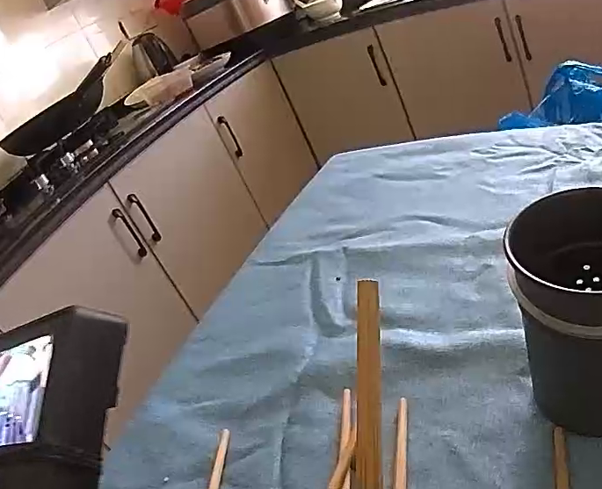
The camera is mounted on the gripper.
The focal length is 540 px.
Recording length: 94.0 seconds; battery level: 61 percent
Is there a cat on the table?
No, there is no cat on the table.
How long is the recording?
The recording is 94.0 seconds long.
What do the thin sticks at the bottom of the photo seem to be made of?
Wood or bamboo
What's the depth of the utensil holder at pixel (595, 324) in this frame, in inches?
7.5
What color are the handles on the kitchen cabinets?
The cabinet handles are black or very dark.
